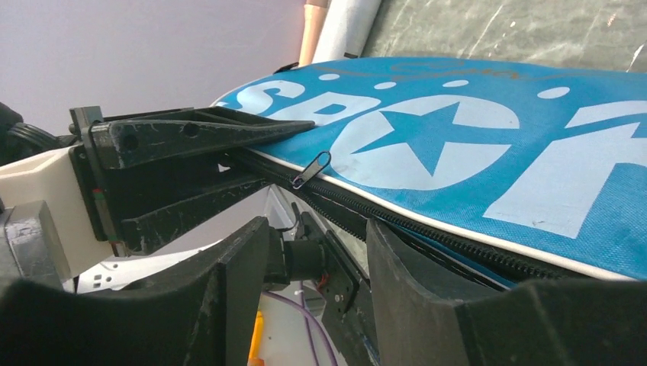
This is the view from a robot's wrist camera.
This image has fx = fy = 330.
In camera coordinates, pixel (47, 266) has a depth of 0.117 meters.
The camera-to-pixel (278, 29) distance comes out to 0.635 meters.
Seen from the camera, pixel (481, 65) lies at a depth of 0.270 meters.
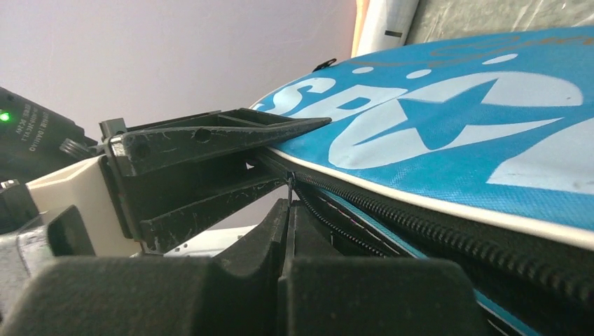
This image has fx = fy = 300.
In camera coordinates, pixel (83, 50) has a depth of 0.569 meters.
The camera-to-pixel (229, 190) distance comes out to 0.188 meters.
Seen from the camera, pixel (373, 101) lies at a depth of 0.200 meters.
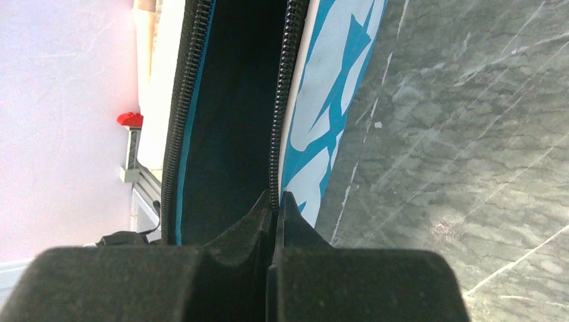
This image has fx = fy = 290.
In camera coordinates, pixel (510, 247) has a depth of 0.198 meters.
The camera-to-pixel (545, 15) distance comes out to 0.177 meters.
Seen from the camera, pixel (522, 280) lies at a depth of 0.195 meters.
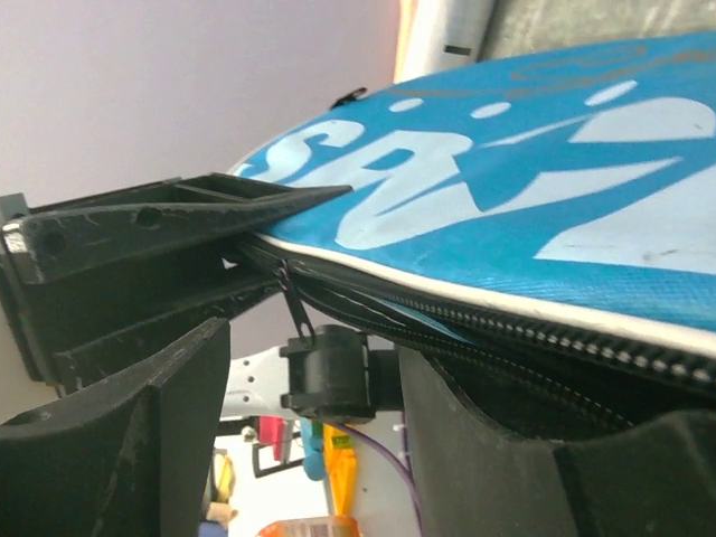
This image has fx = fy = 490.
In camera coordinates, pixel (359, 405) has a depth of 0.443 meters.
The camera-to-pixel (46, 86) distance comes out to 0.562 meters.
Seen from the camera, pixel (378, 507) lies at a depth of 0.666 meters.
